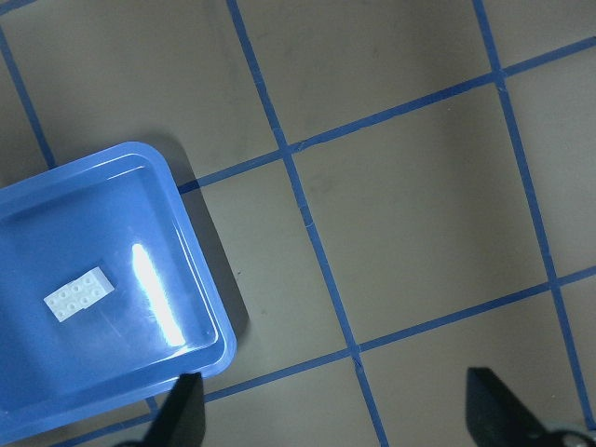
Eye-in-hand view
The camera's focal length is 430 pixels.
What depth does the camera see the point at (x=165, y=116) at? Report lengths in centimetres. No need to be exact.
46 centimetres
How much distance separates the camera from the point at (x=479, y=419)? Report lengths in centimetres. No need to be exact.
14 centimetres
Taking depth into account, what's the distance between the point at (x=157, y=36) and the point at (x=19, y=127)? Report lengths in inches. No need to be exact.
7 inches
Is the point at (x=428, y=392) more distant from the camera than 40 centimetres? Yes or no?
Yes
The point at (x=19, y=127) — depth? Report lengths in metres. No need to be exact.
0.46 metres
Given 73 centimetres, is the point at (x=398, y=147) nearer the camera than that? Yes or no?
Yes
